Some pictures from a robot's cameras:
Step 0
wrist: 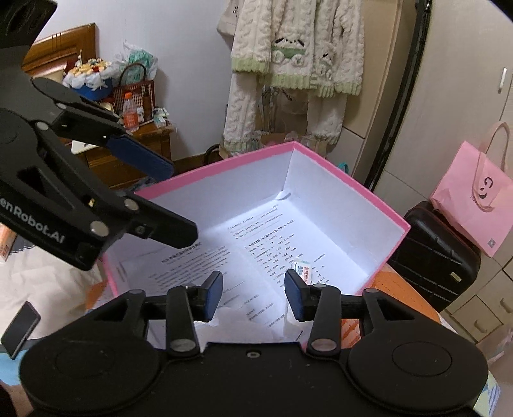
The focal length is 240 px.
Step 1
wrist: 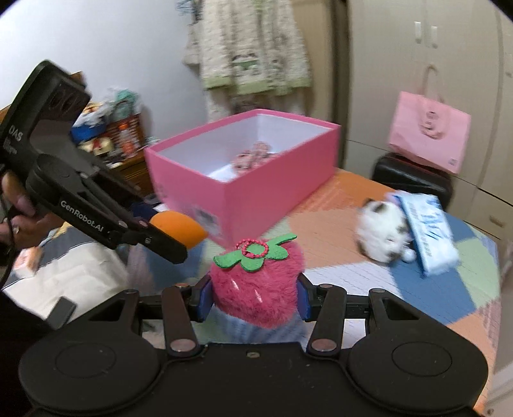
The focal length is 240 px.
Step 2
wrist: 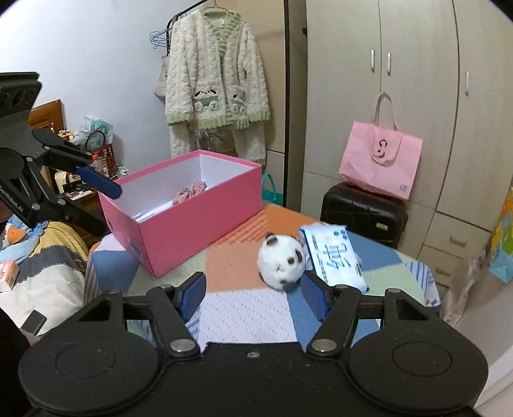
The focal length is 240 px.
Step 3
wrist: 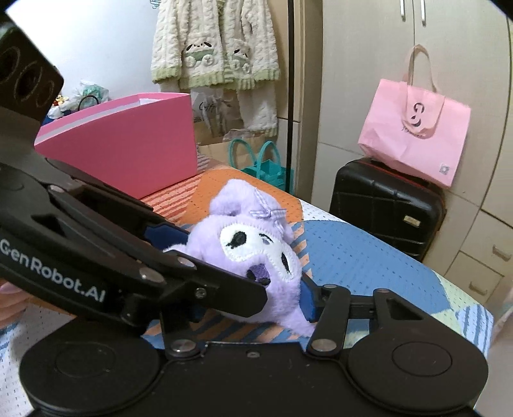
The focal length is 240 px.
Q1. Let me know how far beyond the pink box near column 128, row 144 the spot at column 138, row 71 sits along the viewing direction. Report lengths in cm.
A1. The gap is 91.6 cm.

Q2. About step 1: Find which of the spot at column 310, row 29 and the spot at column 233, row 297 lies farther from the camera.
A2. Probably the spot at column 310, row 29.

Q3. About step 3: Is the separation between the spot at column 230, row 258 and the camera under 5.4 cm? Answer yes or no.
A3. No.

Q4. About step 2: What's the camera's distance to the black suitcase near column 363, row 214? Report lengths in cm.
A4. I'd estimate 86.3 cm.

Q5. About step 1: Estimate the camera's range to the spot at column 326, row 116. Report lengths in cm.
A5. That's 119.0 cm.

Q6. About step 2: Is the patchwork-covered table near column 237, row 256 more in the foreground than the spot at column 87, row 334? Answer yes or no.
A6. No.

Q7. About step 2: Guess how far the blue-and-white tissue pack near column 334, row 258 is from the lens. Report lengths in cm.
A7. That's 34.3 cm.

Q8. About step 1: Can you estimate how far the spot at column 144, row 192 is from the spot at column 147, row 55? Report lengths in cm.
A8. Roughly 87.1 cm.

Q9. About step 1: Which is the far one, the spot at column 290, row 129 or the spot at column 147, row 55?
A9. That would be the spot at column 147, row 55.

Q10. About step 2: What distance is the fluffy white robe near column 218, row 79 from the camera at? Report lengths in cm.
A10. I'd estimate 98.3 cm.

